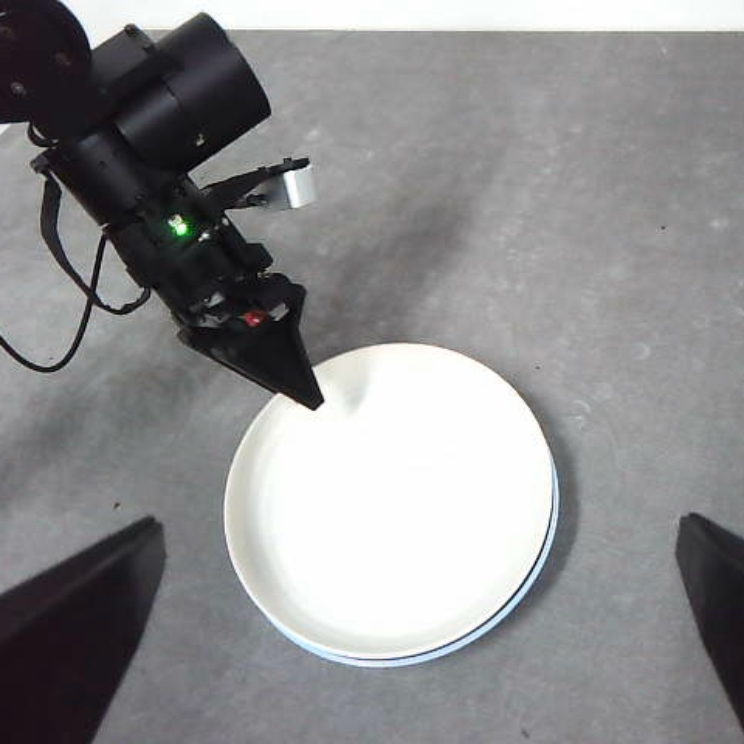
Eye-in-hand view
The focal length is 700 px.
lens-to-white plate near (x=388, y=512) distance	45 centimetres
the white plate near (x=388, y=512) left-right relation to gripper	left
